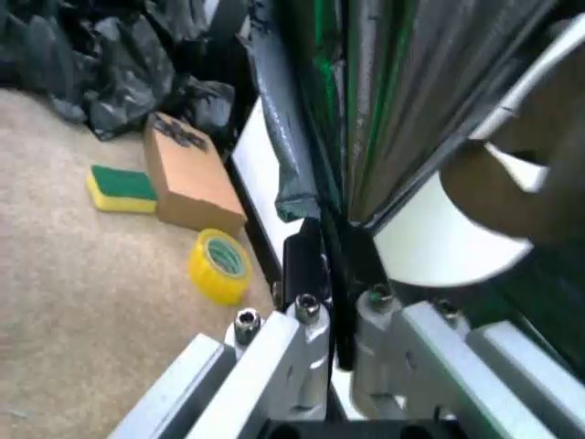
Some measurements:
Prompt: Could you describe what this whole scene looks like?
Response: A gripper with pale metal arms and dark tips reaches in from the bottom of the view, with crinkled dark plastic at its tips. On the left, a yellow and green sponge, a small brown box and a roll of yellow tape sit on a beige surface, with black plastic bags behind them. On the right there is a curved white shape with brown patches.

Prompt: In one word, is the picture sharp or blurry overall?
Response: Blurry

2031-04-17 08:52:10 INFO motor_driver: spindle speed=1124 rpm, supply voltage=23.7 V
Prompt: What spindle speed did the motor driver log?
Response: The logged spindle speed was 1124 rpm.

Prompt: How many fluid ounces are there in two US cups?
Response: Two US cups hold 16 US fluid ounces.

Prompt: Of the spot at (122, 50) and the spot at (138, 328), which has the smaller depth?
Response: That's the spot at (138, 328).

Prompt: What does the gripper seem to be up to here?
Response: It seems to be handling a dark plastic bag.

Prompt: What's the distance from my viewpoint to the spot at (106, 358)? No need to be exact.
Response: The camera is 14 inches from the spot at (106, 358).

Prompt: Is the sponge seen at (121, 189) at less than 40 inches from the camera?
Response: yes

